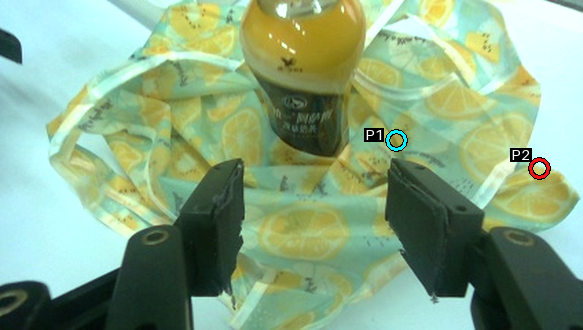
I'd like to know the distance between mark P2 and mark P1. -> 86 mm.
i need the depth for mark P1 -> 210 mm.
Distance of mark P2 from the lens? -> 183 mm.
